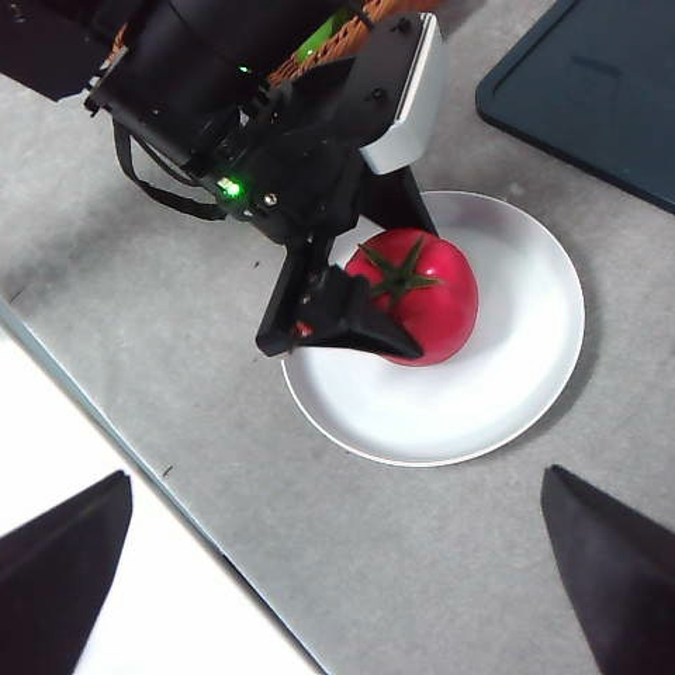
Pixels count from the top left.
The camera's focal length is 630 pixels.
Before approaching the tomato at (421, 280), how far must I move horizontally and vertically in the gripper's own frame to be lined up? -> The sideways and vertical offset from the gripper's axis to the tomato at (421, 280) is 0.044m to the right and 0.023m down.
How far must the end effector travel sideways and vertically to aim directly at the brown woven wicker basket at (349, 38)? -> Move the gripper 0.008m to the right and 0.105m up.
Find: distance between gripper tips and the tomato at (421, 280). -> About 0.227m.
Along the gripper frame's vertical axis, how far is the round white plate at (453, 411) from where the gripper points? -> The TCP, moving up or down in the gripper frame to center on the round white plate at (453, 411), needs to go 0.103m down.
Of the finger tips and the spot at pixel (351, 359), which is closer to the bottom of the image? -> The finger tips are closer to the bottom edge than the spot at pixel (351, 359).
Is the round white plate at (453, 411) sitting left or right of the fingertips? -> It's right for the round white plate at (453, 411).
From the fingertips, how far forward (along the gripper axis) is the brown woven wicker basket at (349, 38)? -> 0.391m along the approach axis.
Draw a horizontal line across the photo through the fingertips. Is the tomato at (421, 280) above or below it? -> In the photo, the tomato at (421, 280) is above the fingertips.
